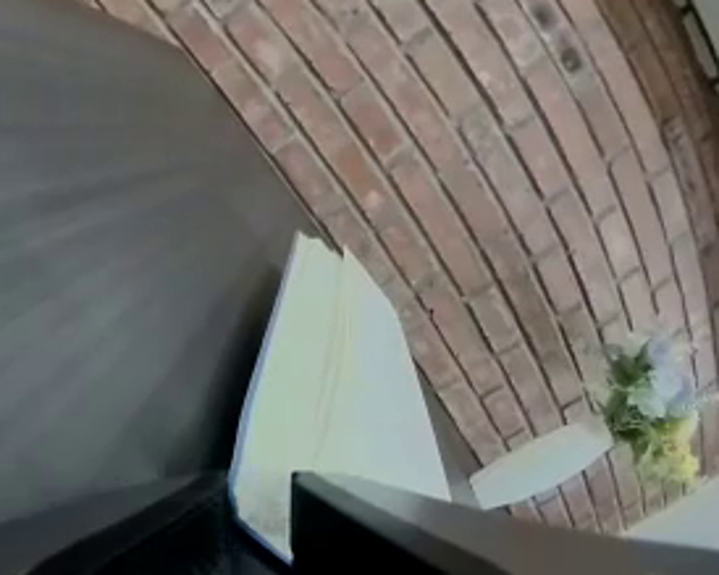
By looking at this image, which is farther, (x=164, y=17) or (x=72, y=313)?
(x=164, y=17)

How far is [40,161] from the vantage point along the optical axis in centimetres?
12.4

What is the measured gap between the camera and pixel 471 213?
586mm

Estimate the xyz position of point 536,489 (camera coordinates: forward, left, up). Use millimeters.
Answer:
(549, -270, -290)

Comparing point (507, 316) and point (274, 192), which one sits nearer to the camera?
point (274, 192)

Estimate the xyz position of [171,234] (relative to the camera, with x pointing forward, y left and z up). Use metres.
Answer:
(0.192, 0.098, 0.029)

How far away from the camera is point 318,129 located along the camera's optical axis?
0.528m

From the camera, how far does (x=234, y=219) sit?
0.290 m

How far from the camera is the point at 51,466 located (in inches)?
2.93

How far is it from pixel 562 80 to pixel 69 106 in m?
0.609

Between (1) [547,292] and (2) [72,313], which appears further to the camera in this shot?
(1) [547,292]

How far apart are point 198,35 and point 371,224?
1.206ft

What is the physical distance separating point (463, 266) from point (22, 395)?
1.942ft

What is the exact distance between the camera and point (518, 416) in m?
0.722

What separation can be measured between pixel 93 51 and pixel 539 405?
818 millimetres

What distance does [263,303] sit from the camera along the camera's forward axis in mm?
254

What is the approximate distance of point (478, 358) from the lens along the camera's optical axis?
671mm

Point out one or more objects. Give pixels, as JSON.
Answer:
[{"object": "notebook", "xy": [316, 389]}]
